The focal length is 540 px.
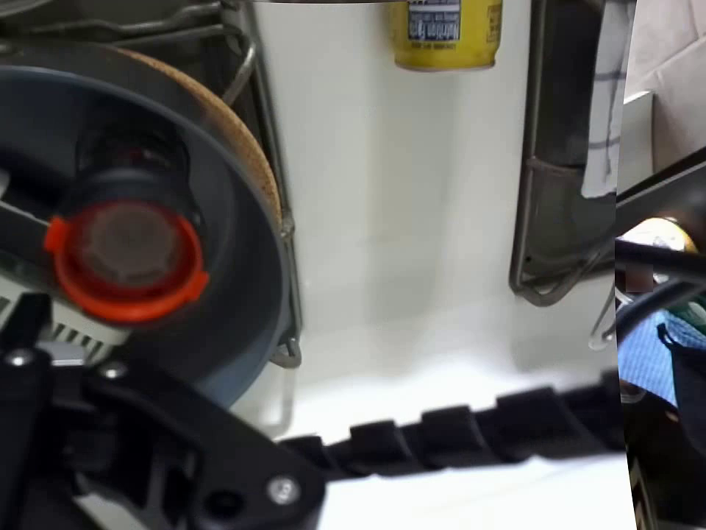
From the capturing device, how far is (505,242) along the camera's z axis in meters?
0.358

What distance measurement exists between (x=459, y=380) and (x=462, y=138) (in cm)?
18.7

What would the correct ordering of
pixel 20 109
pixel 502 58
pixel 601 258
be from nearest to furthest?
1. pixel 20 109
2. pixel 502 58
3. pixel 601 258

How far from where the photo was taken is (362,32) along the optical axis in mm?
290

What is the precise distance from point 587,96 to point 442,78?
0.082 metres

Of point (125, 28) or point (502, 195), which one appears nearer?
point (125, 28)

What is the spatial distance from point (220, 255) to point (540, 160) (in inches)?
7.80

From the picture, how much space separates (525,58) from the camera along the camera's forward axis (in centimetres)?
30.1

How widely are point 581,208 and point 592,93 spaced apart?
0.232ft

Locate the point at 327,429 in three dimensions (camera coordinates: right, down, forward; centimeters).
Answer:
(-2.1, 13.2, 43.2)

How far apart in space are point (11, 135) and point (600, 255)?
0.355m

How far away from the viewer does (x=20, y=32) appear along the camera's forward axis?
10.53 inches

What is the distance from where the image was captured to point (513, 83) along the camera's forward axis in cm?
30.8

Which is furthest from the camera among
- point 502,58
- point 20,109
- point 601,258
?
point 601,258

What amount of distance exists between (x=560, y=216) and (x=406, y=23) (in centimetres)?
15.7

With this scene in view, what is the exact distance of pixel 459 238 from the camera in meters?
0.354

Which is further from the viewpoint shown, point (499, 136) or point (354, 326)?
point (354, 326)

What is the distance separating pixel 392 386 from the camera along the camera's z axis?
1.358 feet

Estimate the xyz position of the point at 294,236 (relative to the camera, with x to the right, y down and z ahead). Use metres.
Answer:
(-0.038, -0.018, 0.349)

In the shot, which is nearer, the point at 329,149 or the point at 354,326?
the point at 329,149

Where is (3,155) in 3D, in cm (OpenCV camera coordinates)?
(-18.1, -5.7, 27.0)

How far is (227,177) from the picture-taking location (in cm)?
29.3

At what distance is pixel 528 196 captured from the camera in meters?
0.341
